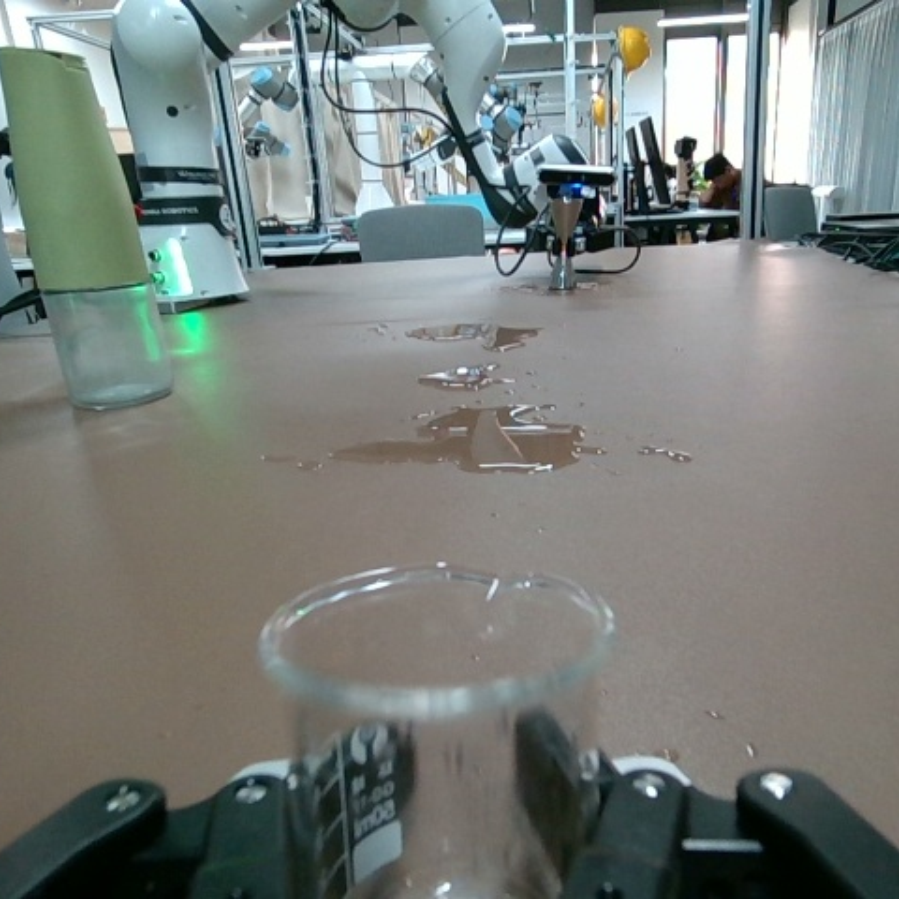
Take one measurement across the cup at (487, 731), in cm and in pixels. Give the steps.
True size: about 7.2 cm
Edges: (296, 731), (592, 731)
Size in pixels = 592 - 296 = 296 px
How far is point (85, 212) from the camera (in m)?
0.482
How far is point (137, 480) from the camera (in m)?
0.377
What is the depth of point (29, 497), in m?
0.364
